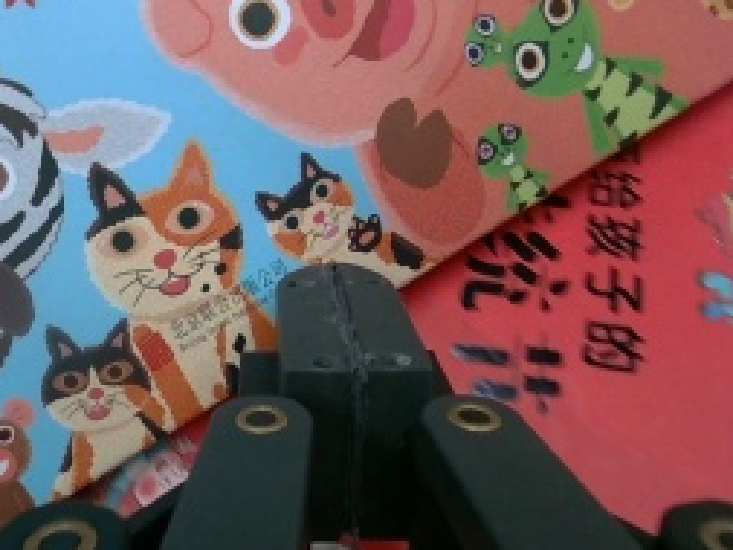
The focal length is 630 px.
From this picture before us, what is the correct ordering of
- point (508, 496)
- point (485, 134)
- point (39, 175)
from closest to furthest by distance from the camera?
point (508, 496) → point (39, 175) → point (485, 134)

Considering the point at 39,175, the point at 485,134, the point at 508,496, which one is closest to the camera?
the point at 508,496

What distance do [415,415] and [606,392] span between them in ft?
0.160

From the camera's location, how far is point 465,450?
0.213 ft

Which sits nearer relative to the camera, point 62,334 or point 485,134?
point 62,334

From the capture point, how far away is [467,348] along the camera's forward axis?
0.114 meters

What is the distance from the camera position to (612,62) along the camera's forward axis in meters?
0.127

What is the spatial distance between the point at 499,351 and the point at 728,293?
0.133 ft

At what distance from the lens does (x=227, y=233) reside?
0.104 m

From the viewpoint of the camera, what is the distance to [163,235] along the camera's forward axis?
10.0 centimetres

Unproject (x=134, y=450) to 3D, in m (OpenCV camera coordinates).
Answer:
(-0.038, 0.029, 0.100)

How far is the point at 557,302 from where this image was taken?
0.386 ft

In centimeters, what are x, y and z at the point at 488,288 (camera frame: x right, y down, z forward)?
(2.2, 0.2, 12.0)

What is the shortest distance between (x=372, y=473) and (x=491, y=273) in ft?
0.184

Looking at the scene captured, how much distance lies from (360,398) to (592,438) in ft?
0.164

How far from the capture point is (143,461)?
100mm

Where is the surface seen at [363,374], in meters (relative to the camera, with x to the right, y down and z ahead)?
(-0.001, 0.011, 0.072)

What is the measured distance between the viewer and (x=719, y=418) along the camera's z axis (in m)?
0.107

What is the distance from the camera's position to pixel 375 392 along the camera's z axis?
0.073m

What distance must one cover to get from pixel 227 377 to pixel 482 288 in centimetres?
4.9

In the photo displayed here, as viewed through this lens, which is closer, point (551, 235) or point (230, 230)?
point (230, 230)

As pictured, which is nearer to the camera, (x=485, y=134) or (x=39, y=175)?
(x=39, y=175)
